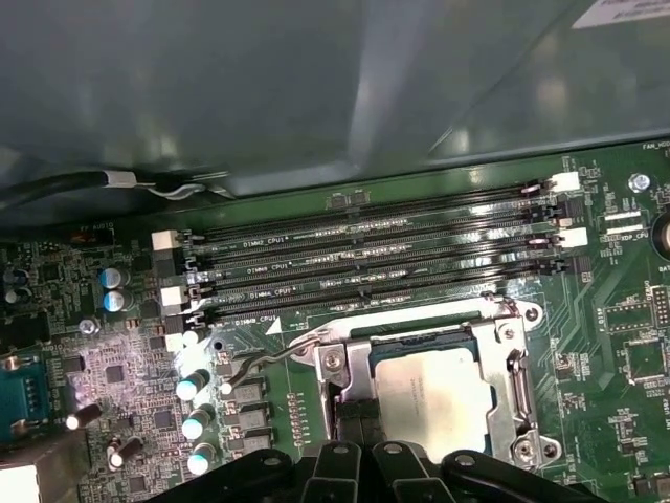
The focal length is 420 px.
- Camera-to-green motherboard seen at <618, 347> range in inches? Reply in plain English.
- 6.6 inches or so.
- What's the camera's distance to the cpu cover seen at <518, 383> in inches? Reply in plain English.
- 6.3 inches, roughly.
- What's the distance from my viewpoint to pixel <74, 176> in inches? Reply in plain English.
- 4.4 inches or so.
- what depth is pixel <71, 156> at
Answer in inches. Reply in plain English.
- Estimated at 4.0 inches.
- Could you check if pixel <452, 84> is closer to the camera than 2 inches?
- No
